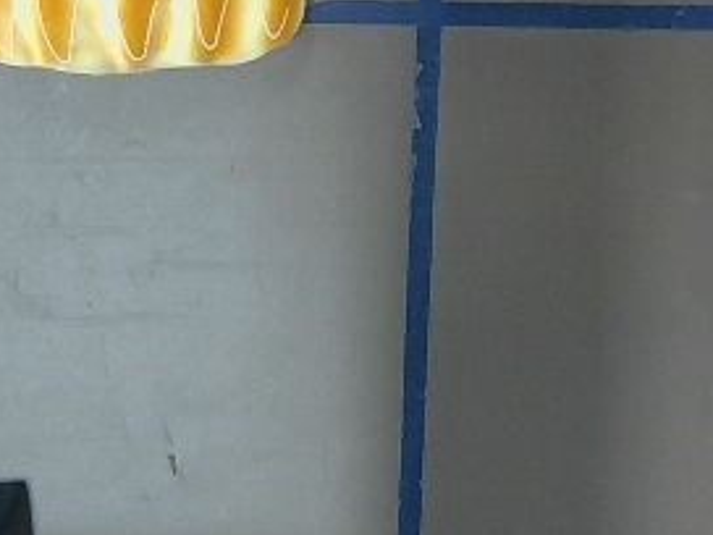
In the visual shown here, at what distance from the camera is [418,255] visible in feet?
1.672

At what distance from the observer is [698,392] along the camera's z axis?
52.9 centimetres

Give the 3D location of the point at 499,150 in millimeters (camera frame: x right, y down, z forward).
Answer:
(58, -48, 500)

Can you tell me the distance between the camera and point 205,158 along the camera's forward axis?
0.495m

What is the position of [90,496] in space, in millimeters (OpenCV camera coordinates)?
(-115, 99, 530)

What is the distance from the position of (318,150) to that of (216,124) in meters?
0.043

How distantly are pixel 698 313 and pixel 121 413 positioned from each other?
0.808ft

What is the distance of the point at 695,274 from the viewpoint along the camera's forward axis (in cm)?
51.6

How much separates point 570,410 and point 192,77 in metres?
0.212

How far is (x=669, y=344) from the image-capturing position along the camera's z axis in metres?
0.523

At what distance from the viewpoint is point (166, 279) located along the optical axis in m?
0.507

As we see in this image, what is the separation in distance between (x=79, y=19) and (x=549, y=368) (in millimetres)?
240

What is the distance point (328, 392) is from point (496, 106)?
0.139m

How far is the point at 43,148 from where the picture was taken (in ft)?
1.613

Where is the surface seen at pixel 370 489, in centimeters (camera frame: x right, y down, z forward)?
(0.6, 9.5, 53.4)

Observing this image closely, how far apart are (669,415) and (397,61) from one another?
191 millimetres

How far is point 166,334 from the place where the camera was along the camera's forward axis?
0.513m

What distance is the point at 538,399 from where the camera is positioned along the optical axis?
0.527 m
